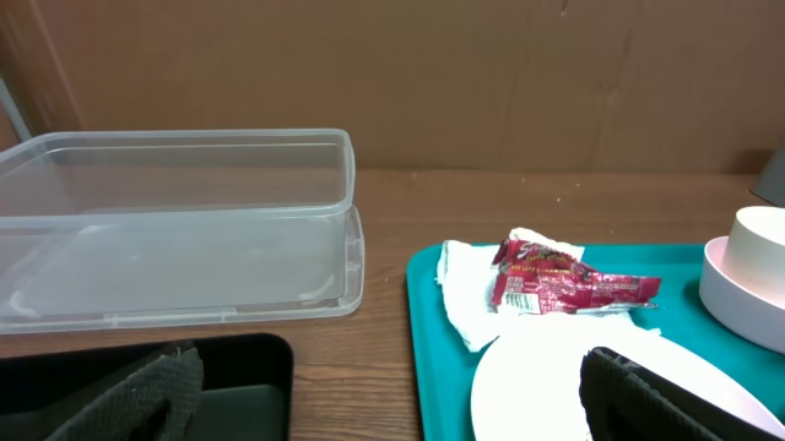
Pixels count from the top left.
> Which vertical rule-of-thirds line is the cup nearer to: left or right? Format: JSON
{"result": "right"}
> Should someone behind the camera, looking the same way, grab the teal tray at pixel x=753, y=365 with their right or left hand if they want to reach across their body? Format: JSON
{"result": "left"}
